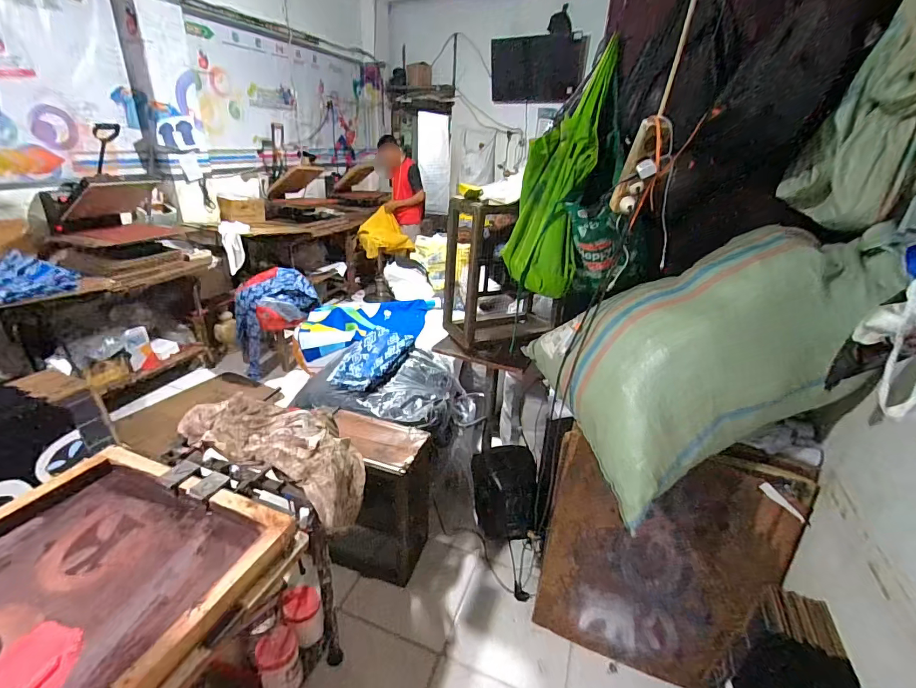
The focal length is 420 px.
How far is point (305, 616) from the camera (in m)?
1.184
